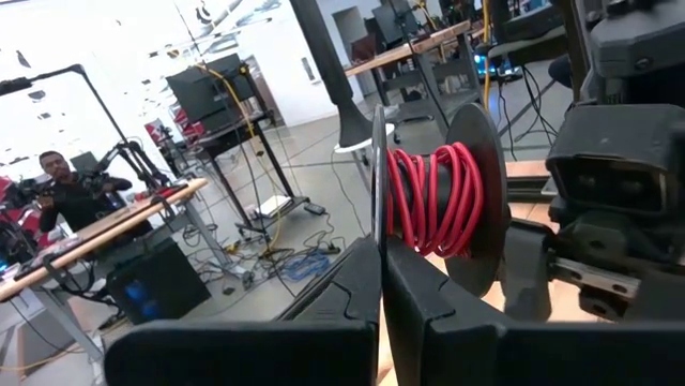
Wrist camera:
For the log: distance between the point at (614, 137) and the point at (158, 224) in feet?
Around 9.1 feet
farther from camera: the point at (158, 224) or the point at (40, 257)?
The point at (158, 224)
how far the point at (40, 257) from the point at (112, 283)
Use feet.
Around 1.4 feet
